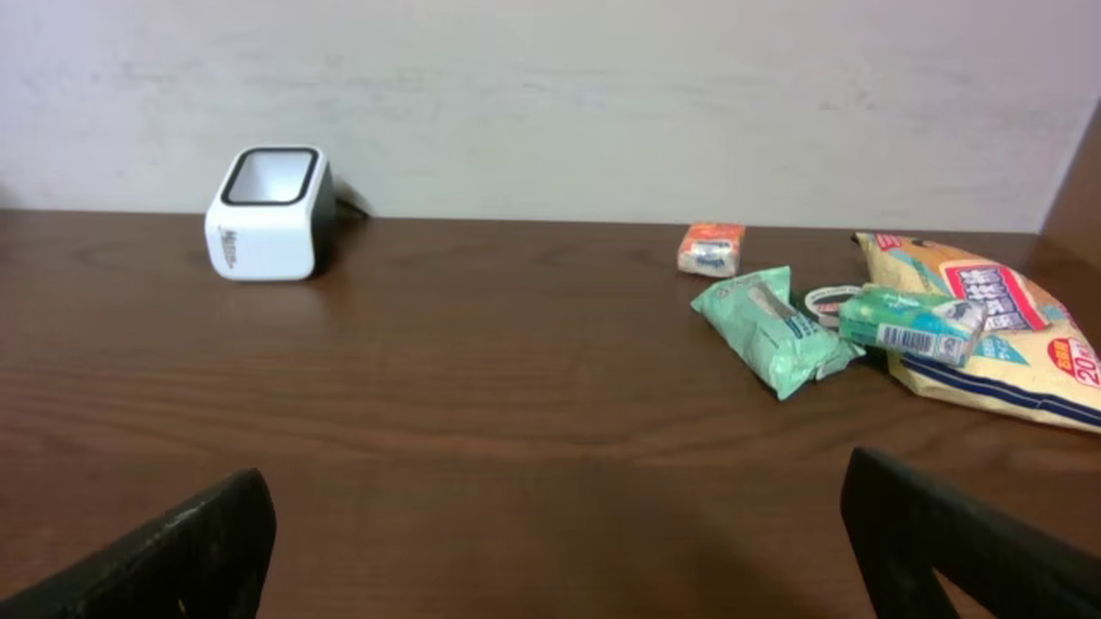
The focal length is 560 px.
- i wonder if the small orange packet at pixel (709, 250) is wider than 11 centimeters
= no
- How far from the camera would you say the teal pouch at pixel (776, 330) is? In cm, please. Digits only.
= 37.6
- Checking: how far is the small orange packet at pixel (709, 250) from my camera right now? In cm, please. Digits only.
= 50.1
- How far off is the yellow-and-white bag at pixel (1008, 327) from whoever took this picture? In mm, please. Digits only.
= 376
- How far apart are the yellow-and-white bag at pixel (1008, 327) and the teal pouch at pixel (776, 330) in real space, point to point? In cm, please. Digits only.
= 16.0
